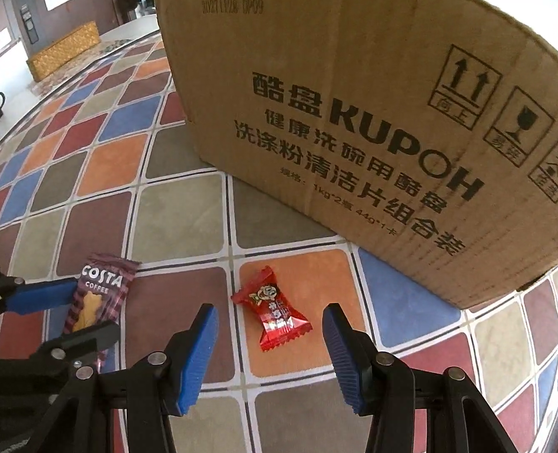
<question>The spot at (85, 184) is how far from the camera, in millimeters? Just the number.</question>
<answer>188</answer>
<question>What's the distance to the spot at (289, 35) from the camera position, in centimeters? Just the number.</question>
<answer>7.4</answer>
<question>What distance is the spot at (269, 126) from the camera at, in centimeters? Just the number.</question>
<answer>12.0</answer>
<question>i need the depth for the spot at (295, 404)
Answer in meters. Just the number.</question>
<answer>0.112</answer>
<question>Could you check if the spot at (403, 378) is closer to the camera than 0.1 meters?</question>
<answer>Yes</answer>
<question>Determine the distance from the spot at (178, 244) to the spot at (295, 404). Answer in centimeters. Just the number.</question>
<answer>12.0</answer>
